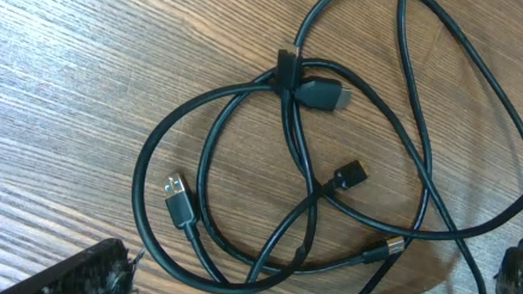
### How far are the pincers' tips from the black plug at (x=322, y=95), in mm? Digits only.
164

